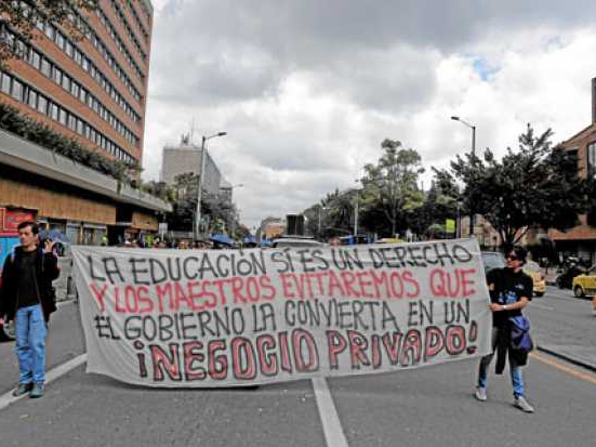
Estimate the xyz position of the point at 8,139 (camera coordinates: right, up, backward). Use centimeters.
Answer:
(-1198, 348, -2074)

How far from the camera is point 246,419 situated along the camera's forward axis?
15.8ft

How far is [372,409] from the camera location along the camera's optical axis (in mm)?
5219

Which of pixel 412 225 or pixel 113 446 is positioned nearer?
pixel 113 446

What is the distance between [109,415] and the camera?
484 centimetres

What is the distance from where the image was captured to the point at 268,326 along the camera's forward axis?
5.83m

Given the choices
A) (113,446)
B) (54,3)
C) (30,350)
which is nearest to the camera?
(113,446)

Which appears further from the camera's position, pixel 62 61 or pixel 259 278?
pixel 62 61

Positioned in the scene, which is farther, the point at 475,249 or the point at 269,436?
the point at 475,249

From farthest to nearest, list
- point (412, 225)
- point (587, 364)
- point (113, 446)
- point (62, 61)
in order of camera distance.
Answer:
point (412, 225)
point (62, 61)
point (587, 364)
point (113, 446)

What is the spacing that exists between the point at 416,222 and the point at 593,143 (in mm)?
24023

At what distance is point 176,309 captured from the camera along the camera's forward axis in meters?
5.82

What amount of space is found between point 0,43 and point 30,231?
10.1 meters

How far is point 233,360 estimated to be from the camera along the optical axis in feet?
18.7

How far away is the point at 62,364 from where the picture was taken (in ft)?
22.5

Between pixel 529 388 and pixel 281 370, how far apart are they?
309 centimetres

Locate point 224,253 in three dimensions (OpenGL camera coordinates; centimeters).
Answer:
(-88, -36, -610)

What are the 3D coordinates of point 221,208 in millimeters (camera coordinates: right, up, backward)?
(-11892, 2336, -78481)

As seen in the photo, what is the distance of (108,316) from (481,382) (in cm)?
429

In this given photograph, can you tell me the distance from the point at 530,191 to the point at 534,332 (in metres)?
24.3

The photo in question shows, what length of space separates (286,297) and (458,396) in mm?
2256

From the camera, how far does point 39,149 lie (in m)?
23.7

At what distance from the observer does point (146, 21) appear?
62.5m
